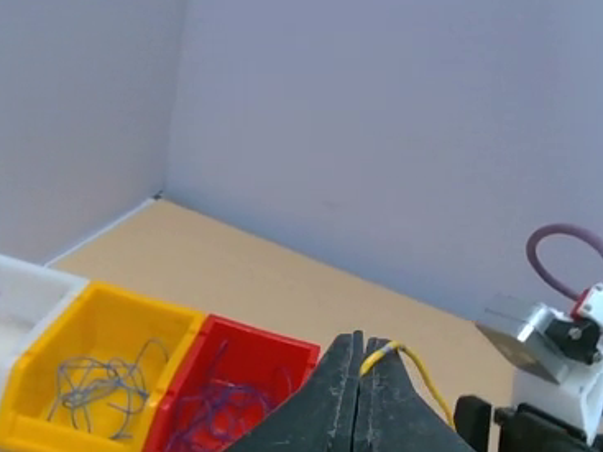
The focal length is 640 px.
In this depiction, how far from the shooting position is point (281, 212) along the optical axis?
97.6 centimetres

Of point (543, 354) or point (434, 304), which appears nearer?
point (543, 354)

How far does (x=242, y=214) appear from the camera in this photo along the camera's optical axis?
3.292 feet

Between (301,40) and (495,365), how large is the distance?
0.50 meters

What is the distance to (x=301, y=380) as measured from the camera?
0.64m

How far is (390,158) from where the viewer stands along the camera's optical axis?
88.6 cm

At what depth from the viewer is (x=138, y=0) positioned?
31.63 inches

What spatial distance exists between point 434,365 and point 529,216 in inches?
9.57

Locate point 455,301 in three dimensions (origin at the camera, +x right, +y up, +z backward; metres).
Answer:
(0.227, -0.111, -0.920)

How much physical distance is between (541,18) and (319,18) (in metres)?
0.28

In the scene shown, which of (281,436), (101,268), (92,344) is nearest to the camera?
(281,436)

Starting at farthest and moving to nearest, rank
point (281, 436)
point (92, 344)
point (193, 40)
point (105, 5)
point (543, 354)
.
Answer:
1. point (193, 40)
2. point (105, 5)
3. point (92, 344)
4. point (543, 354)
5. point (281, 436)

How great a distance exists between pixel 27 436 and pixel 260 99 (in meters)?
0.54

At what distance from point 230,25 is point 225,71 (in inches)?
2.44

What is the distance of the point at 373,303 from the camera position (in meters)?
0.89

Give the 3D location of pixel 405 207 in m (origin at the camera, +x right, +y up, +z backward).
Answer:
(0.147, 0.025, -0.901)

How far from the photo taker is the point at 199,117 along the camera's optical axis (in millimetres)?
969

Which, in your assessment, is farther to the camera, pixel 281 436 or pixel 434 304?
pixel 434 304

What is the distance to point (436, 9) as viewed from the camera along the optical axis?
0.80 m

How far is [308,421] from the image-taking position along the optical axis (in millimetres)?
92

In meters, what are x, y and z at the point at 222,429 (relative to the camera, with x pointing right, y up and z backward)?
(-0.076, -0.199, -0.630)

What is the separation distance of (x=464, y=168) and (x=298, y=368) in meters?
0.38

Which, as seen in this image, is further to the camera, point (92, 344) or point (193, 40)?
point (193, 40)
